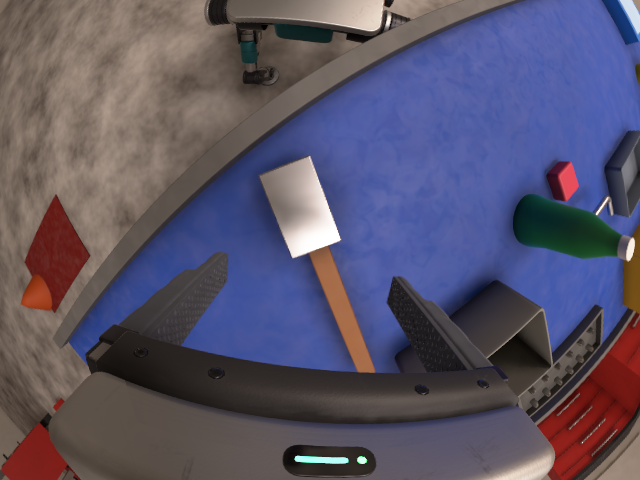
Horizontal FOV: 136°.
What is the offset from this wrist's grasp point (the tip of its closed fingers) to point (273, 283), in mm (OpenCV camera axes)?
(-57, 30, 163)

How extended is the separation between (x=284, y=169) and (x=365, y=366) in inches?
11.68

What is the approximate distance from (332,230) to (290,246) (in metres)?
0.05

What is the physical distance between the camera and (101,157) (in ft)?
3.64

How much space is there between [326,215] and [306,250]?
0.146 feet

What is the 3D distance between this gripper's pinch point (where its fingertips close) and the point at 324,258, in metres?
0.12

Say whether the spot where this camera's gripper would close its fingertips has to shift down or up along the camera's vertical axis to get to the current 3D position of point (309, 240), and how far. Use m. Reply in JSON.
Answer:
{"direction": "up", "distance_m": 0.030}

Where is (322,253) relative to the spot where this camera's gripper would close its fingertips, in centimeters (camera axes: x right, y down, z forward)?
(1.1, -1.4, 12.0)

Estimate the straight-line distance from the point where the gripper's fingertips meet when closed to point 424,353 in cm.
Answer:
10.3

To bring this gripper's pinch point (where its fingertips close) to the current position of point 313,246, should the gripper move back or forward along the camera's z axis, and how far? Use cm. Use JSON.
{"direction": "forward", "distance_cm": 9.1}

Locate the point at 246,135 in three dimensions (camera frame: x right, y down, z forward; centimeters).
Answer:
(-8.7, -12.4, 29.5)

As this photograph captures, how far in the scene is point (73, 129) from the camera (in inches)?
41.32

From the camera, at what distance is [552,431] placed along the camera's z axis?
128.1 cm

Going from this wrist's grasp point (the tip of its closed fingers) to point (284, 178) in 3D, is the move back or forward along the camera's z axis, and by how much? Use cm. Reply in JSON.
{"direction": "forward", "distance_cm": 7.4}

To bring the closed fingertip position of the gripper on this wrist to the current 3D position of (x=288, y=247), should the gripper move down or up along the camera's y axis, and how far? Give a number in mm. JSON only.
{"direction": "up", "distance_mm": 22}

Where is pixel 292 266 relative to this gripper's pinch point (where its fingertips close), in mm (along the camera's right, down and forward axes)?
(-30, 5, 159)

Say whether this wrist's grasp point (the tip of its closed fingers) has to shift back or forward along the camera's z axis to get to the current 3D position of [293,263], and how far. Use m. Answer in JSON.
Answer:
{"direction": "forward", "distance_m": 0.158}

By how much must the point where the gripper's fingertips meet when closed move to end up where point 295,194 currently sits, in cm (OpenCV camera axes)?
(-1.8, -7.9, 7.8)

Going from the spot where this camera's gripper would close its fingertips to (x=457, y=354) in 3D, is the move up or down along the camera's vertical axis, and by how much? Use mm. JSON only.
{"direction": "down", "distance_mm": 22}

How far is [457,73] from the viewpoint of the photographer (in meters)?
0.31
